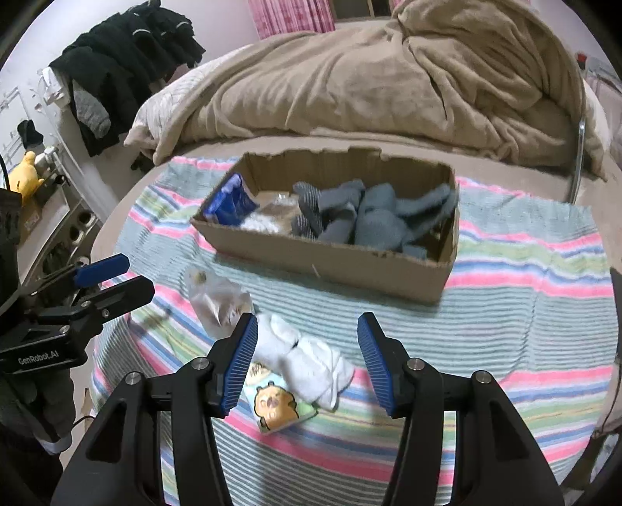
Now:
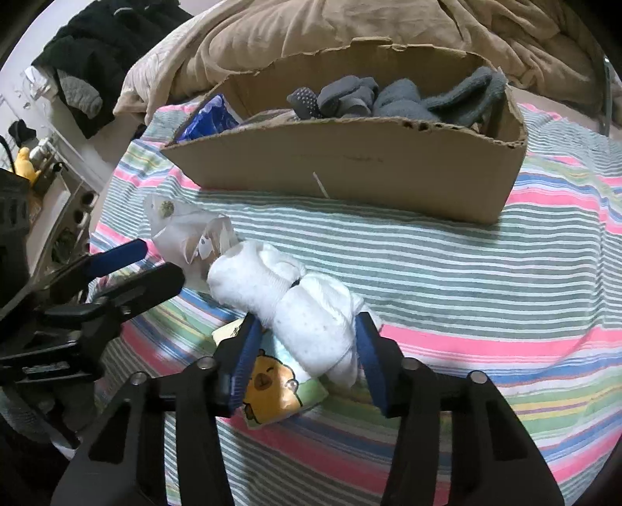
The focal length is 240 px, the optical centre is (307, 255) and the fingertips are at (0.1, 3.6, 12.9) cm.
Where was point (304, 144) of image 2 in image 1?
[309, 251]
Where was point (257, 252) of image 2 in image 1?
[269, 322]
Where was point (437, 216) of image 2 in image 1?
[395, 296]
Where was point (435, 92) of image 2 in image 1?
[408, 196]
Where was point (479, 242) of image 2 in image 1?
[423, 315]
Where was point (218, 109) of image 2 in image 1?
[237, 189]
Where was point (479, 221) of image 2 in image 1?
[424, 301]
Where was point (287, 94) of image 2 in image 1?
[293, 182]
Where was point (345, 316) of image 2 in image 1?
[327, 366]
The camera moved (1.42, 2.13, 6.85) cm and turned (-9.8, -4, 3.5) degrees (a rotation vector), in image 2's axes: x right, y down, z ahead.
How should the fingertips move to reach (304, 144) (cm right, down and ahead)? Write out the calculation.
Same point in image 1: (309, 251)
Lens distortion: too large to triangulate
Depth by eye ~ 11.4 cm
Right of the camera ~ -0.2 cm
Down from the camera ~ -5.6 cm
Offset = (right, down, depth) - fingertips = (-0.2, -5.6, 11.4) - (0.1, 3.6, 12.9) = (-0.3, -9.2, -1.5) cm
Would closing now pinch that exact spot? no
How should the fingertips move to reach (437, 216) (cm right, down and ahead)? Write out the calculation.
Same point in image 1: (395, 296)
Lens distortion: too large to triangulate
Depth by eye ~ 12.5 cm
Right of the camera ~ 7.6 cm
Down from the camera ~ -2.3 cm
Offset = (right, down, depth) - fingertips = (7.6, -2.3, 12.5) - (0.1, 3.6, 12.9) = (7.5, -5.9, -0.4) cm
Would closing now pinch that exact spot? no
